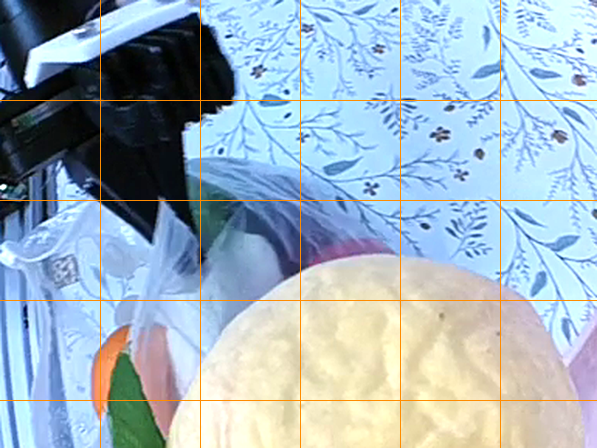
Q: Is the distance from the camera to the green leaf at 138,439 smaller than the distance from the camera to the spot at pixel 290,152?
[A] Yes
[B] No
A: A
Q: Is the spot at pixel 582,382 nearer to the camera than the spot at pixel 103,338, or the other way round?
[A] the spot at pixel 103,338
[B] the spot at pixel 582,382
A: B
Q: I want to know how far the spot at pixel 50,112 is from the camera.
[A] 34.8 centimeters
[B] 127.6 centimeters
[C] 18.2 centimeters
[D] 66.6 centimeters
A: C
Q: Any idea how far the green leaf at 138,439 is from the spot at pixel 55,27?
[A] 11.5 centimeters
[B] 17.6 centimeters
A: B
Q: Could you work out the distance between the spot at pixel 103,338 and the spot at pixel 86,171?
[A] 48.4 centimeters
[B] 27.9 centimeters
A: B
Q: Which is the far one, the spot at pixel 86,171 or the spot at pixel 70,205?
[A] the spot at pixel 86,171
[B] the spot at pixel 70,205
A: B
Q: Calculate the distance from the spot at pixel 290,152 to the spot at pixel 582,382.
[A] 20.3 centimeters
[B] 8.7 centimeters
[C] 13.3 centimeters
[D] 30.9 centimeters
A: D
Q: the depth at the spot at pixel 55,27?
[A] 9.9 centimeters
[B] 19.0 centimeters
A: B
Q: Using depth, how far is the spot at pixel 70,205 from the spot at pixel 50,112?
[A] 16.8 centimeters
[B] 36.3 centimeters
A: B
